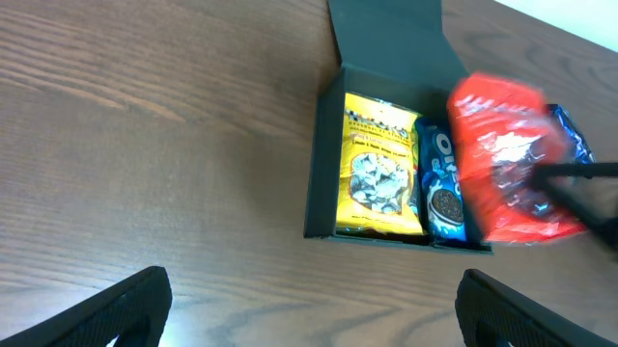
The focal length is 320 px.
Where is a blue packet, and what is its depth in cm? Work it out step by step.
Position in the image: (438, 170)
Edges: (430, 118), (448, 239)
Span in the image = sqrt((448 - 430)**2 + (239 - 118)**2) = 122 px
Physical span ~ 15.9 cm
Depth = focal length * physical span / span in the image = 320 * 15.9 / 122 = 41.7 cm
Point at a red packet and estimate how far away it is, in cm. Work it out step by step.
Position in the image: (507, 138)
Edges: (497, 77), (529, 242)
Span in the image = sqrt((529 - 497)**2 + (242 - 77)**2) = 168 px
Physical span ~ 14.9 cm
Depth = focal length * physical span / span in the image = 320 * 14.9 / 168 = 28.4 cm
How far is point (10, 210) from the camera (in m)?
0.282
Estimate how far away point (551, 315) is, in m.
0.065
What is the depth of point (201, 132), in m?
0.350
